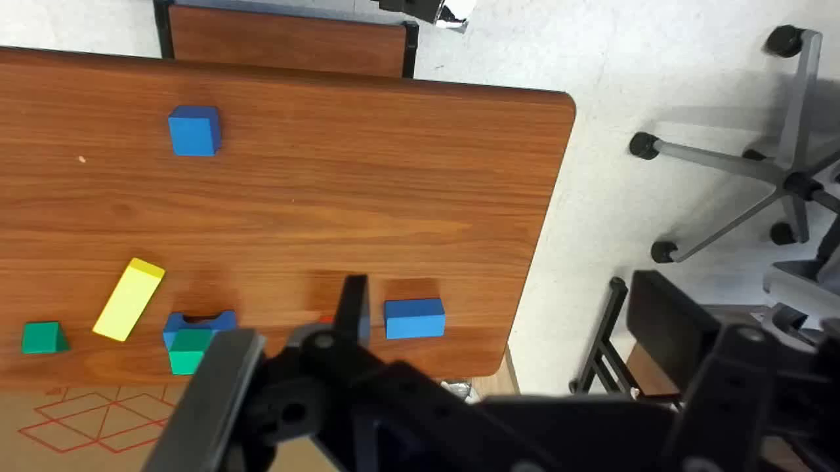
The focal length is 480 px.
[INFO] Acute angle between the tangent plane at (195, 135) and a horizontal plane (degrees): 2
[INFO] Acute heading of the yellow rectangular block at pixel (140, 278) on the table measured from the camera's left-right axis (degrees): 52
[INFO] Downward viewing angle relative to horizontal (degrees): 56
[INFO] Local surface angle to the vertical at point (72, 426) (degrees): 14
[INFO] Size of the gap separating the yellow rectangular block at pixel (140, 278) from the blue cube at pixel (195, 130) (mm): 128
